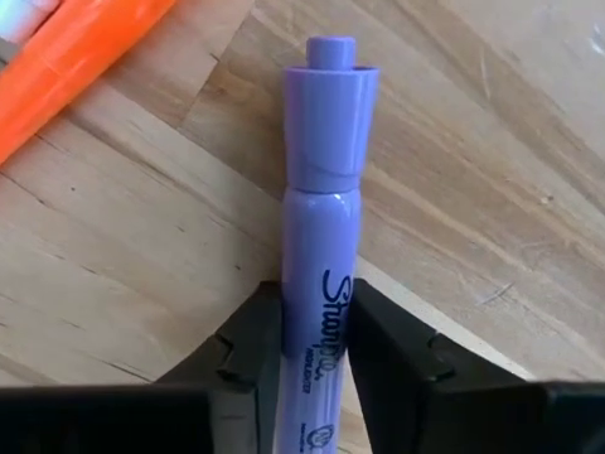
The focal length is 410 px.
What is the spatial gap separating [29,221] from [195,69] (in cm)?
4.7

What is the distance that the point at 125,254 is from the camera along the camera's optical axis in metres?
0.084

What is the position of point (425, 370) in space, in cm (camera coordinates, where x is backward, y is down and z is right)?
(-6.3, 2.2, 1.8)

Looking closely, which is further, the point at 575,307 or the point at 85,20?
the point at 575,307

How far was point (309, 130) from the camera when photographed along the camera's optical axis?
7.0 cm

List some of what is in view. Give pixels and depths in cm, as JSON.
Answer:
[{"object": "orange marker", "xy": [43, 87], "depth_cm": 6.5}, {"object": "purple marker", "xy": [316, 252], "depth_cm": 8.0}]

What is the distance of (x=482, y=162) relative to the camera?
0.258 ft

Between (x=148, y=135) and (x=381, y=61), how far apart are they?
0.043 meters

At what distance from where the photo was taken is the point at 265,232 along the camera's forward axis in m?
0.083

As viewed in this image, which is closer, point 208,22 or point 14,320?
point 208,22

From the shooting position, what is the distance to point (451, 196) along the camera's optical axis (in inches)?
3.22

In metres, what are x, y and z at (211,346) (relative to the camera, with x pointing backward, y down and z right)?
(-0.070, 0.021, -0.016)

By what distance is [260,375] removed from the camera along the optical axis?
64mm

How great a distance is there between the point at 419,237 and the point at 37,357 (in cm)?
9.4

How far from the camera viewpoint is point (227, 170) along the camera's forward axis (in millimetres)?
77

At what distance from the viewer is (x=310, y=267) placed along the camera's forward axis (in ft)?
0.266

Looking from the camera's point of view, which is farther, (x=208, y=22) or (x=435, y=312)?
(x=435, y=312)
